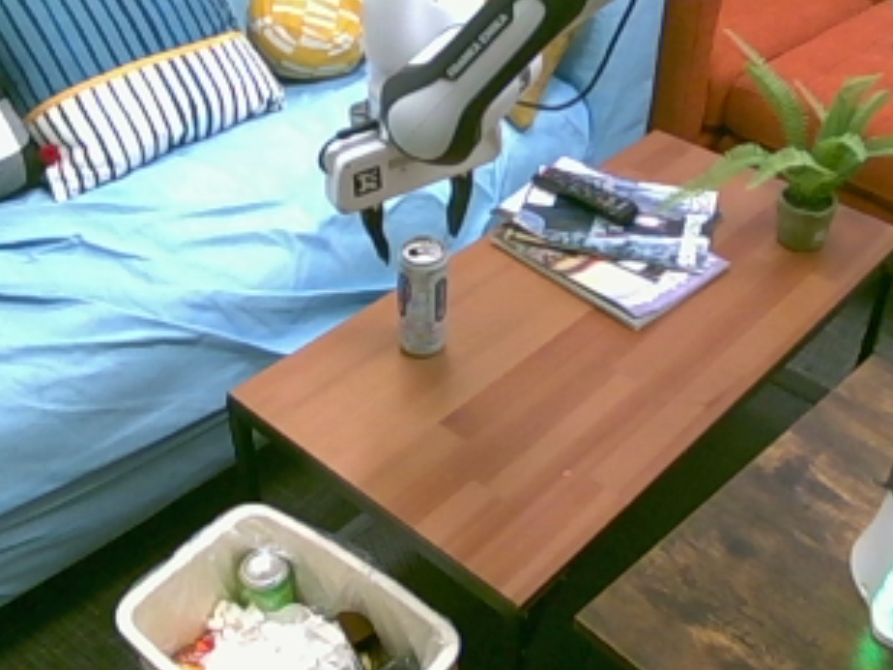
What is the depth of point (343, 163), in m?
1.162
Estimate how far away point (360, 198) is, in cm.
120.1
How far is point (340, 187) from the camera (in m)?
1.178
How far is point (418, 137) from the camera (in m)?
1.012
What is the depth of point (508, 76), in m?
0.950
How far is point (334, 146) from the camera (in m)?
1.161
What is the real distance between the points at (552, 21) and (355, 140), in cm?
32.4
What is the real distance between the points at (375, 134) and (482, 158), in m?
0.134
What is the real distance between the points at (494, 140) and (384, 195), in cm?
13.5
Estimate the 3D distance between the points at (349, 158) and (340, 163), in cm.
1.1
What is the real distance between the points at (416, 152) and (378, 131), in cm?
15.4
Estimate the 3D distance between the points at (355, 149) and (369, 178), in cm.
4.0
